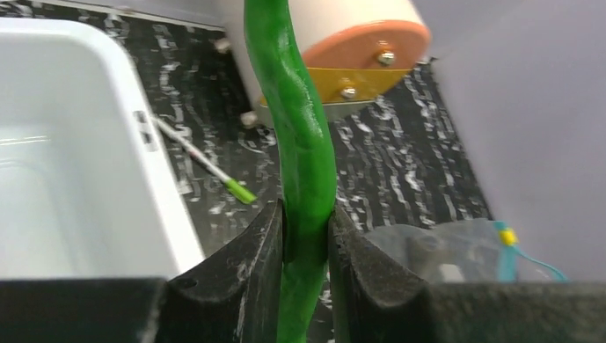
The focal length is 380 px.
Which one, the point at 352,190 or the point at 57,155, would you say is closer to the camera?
the point at 57,155

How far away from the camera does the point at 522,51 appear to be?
0.819 m

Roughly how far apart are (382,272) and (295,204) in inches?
2.05

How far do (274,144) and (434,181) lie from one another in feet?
1.222

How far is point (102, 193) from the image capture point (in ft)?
1.267

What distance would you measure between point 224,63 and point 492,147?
0.653m

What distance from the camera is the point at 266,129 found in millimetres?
575

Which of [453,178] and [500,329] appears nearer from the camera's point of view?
[500,329]

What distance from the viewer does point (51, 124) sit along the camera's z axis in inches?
15.63

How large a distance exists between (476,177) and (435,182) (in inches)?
6.44

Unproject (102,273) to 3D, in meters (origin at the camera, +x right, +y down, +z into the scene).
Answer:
(-0.199, 0.102, 0.381)

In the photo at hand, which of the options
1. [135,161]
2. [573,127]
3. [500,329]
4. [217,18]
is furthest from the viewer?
[573,127]

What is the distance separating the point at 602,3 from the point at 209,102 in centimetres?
75.6

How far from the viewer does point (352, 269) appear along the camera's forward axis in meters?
0.083

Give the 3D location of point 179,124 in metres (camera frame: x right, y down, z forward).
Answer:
(-0.160, -0.062, 0.498)

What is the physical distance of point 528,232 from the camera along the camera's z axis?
0.832m

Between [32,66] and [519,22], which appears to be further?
[519,22]

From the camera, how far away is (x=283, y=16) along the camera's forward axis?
11.0 centimetres

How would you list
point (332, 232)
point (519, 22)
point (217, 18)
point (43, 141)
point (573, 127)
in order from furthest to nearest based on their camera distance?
point (519, 22) → point (573, 127) → point (217, 18) → point (43, 141) → point (332, 232)

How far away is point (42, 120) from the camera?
1.281ft

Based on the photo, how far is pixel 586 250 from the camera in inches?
29.33

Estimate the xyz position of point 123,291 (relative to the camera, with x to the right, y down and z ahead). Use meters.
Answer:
(-0.016, 0.011, 0.034)

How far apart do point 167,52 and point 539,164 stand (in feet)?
2.519
